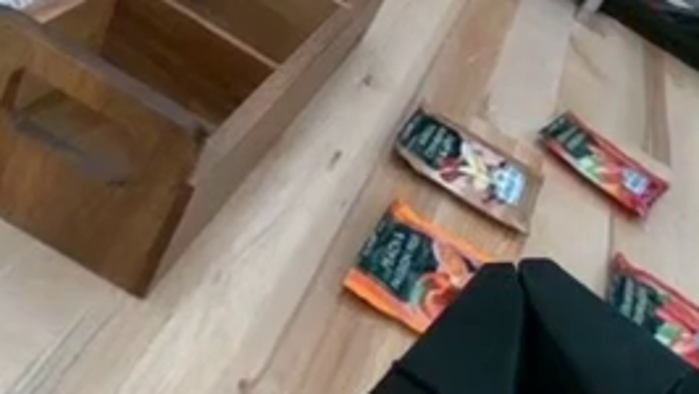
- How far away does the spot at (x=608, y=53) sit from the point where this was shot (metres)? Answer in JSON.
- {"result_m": 0.645}
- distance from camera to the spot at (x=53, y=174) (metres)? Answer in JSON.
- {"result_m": 0.269}
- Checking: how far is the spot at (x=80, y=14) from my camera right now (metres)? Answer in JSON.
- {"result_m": 0.295}
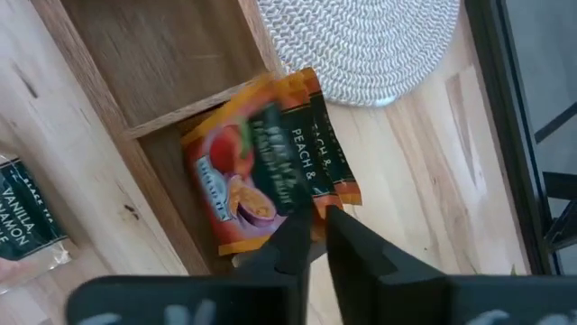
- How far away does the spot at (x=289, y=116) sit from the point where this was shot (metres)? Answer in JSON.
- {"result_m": 0.126}
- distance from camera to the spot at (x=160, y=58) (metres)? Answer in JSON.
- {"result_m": 0.154}
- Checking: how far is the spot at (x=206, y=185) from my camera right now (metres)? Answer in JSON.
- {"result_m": 0.138}
